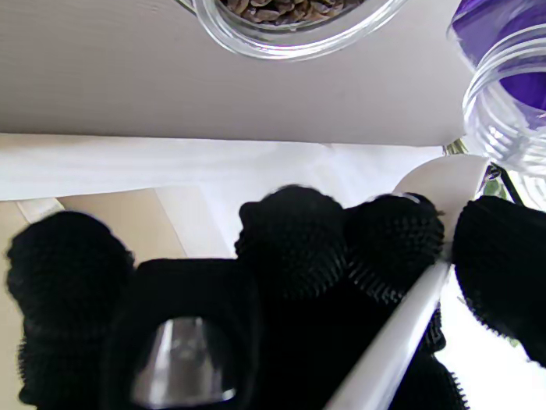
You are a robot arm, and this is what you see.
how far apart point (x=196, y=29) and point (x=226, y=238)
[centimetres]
Somewhere around 21.3 centimetres.
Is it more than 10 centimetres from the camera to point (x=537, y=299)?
nope
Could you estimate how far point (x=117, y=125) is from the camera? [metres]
Roughly 0.429 metres from the viewpoint.
